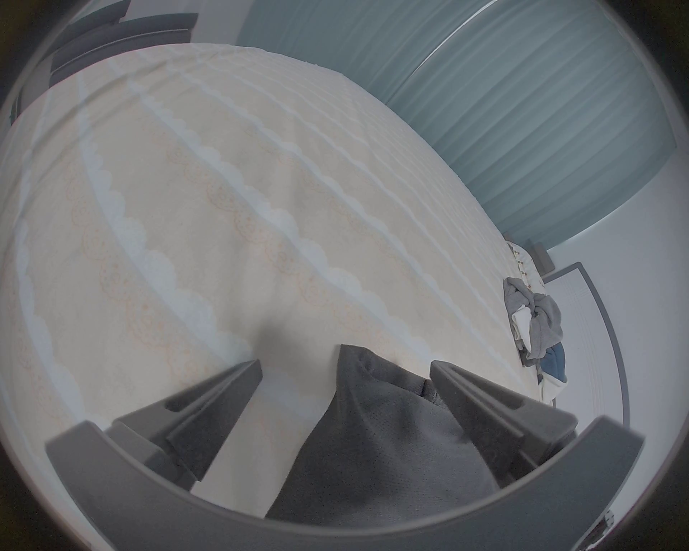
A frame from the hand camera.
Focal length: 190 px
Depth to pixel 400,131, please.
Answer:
0.526 m
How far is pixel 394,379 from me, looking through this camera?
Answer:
0.106 m
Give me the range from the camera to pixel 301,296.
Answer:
0.105 m
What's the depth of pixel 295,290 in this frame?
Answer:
0.105 m
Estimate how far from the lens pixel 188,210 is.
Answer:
0.086 m
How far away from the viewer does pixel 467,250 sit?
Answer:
0.315 m
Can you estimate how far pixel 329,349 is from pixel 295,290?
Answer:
0.039 m
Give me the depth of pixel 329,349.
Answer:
0.101 m
